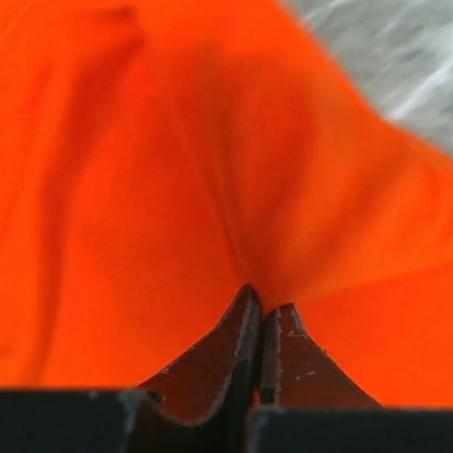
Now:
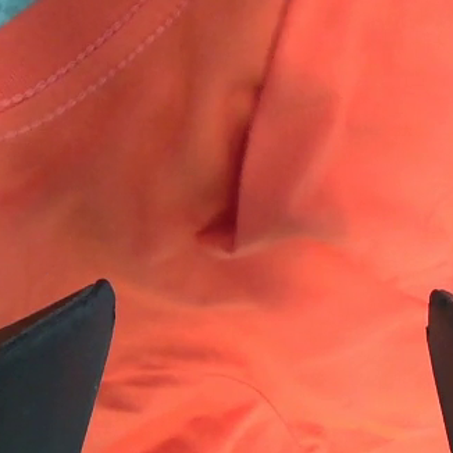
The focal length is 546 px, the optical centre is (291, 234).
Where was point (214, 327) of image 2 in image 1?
out of view
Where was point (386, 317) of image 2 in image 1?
out of view
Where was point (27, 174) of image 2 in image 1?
out of view
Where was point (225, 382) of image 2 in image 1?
out of view
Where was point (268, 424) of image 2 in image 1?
out of view
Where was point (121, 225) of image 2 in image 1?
out of view
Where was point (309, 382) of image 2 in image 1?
out of view
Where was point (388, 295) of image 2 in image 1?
out of view
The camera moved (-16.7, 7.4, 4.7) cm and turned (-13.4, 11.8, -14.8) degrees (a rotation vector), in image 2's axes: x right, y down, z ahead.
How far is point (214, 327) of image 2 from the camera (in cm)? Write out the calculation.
Match in image 1: out of view, so can't triangulate
Depth ~ 23.9 cm
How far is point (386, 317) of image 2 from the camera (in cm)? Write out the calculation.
Match in image 1: out of view, so can't triangulate
Depth ~ 28.9 cm
